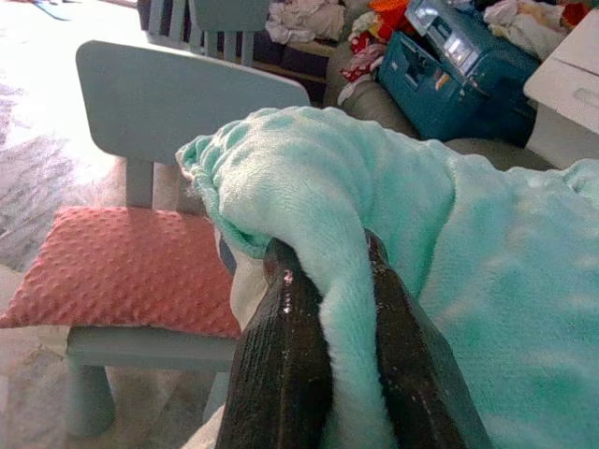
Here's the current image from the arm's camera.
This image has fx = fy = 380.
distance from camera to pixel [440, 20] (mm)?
Estimated at 1124 millimetres.

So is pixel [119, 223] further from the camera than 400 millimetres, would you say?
yes

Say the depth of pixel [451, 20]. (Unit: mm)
It's about 1079 millimetres away.

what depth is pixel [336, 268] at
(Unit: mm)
Approximately 67 millimetres.

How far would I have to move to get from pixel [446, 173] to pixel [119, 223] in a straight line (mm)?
About 647 millimetres, straight-line.

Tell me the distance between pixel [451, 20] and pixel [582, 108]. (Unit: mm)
Approximately 491 millimetres.

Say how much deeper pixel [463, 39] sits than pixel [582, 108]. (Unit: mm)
Pixel [463, 39] is 229 millimetres farther back.

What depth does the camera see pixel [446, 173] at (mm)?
Roughly 148 millimetres from the viewpoint.

